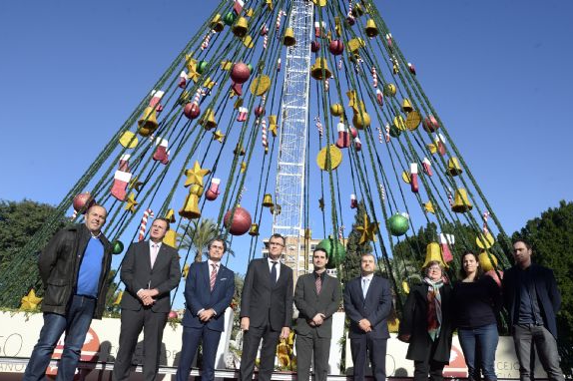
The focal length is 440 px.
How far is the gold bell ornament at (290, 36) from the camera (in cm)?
671.5
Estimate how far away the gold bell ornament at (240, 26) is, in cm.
639.5
